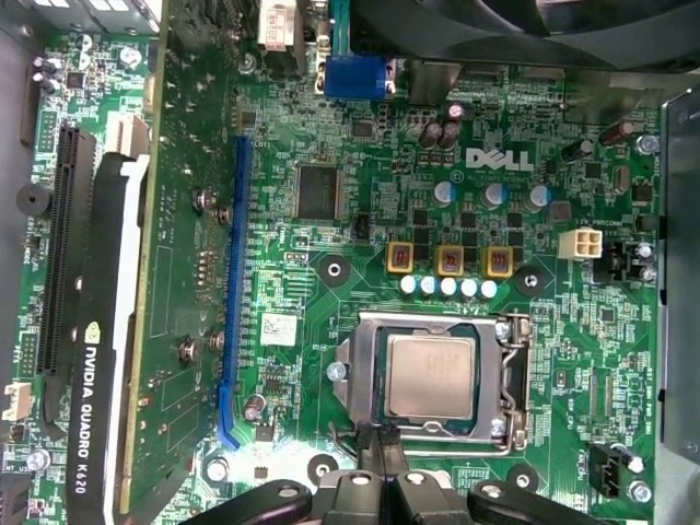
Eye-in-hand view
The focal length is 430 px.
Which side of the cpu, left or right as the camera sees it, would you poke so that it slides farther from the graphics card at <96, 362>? Left
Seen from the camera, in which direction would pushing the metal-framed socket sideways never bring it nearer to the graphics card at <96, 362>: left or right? Right
